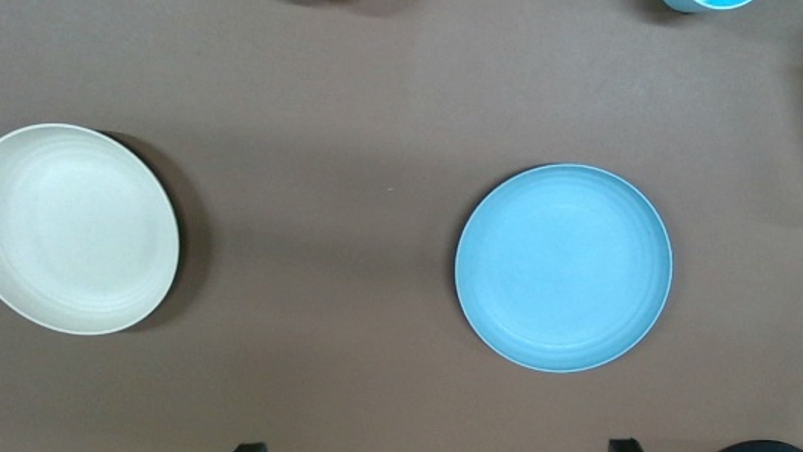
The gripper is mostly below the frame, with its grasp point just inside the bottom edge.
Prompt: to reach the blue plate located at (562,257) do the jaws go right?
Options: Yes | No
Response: Yes

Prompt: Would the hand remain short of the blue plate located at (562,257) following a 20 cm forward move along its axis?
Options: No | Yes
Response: Yes

